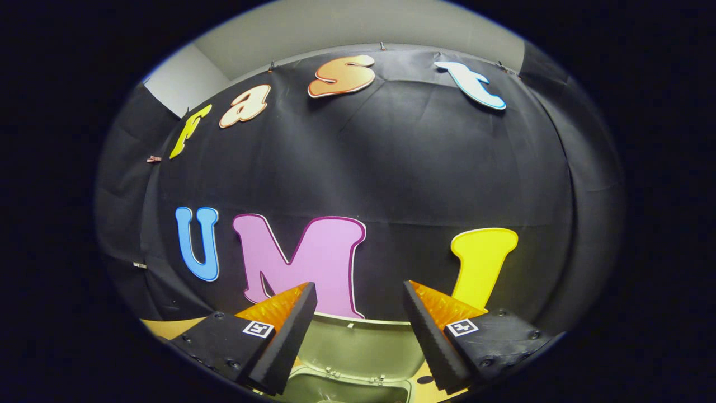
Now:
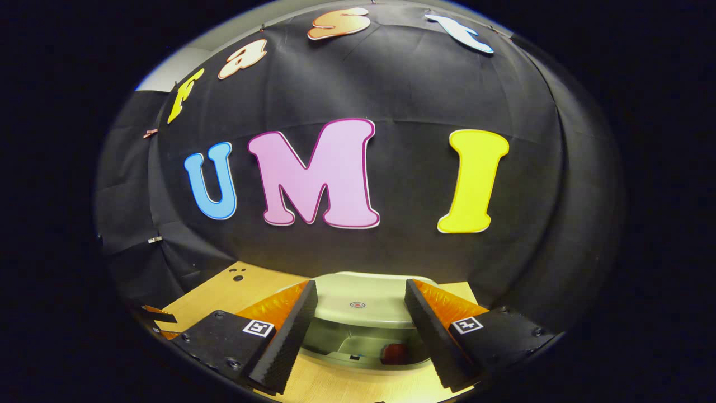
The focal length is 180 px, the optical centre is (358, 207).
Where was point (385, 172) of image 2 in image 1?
[373, 281]
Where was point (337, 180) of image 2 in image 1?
[321, 282]
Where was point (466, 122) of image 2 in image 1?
[472, 219]
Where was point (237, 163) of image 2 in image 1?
[221, 235]
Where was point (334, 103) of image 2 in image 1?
[324, 193]
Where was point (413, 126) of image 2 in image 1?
[410, 230]
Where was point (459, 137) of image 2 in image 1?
[463, 241]
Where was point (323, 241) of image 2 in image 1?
hidden
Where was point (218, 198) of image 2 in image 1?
[202, 260]
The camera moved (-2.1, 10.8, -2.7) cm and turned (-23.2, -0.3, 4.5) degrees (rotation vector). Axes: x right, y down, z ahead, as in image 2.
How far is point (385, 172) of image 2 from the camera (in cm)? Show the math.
Match in image 1: (373, 281)
Lens distortion: too large to triangulate
Depth: about 39.2 cm
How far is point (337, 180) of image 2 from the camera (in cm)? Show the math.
Match in image 1: (321, 282)
Lens distortion: too large to triangulate
Depth: about 41.8 cm
